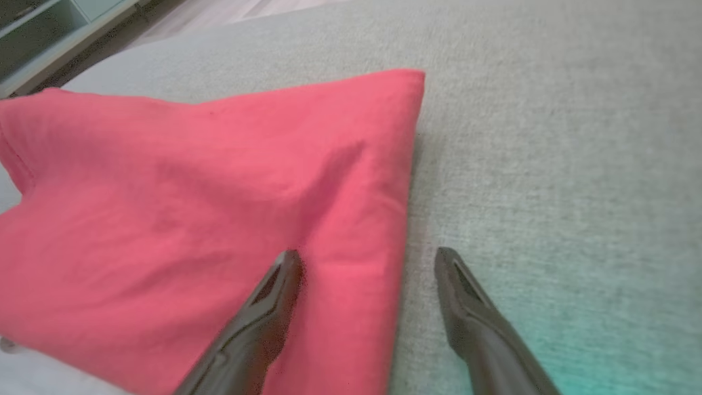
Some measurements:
Input: how about pixel (278, 37), is it farther than 500 millimeters from the camera
Answer yes or no.
Output: no
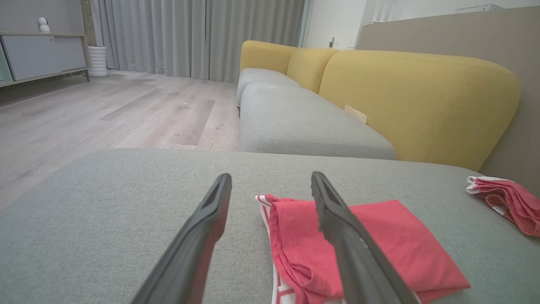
Input: how about pixel (238, 36), is it farther than 1500 millimeters from the camera
Answer yes or no.
Output: yes
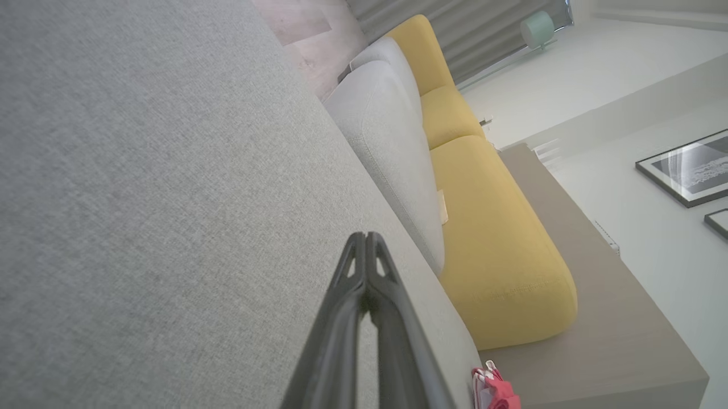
Input: how about pixel (431, 92), is it farther than 1400 millimeters from the camera
Answer yes or no.
Output: yes
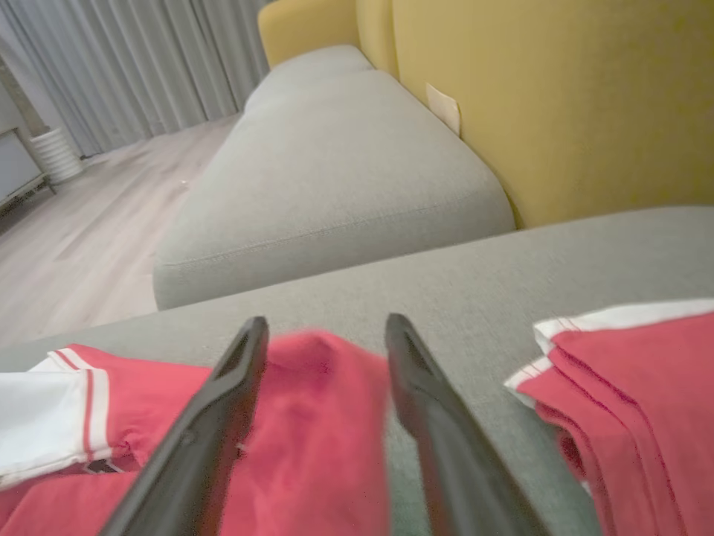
Input: how about pixel (337, 142), is it farther than 1700 millimeters from the camera
Answer yes or no.
Output: no
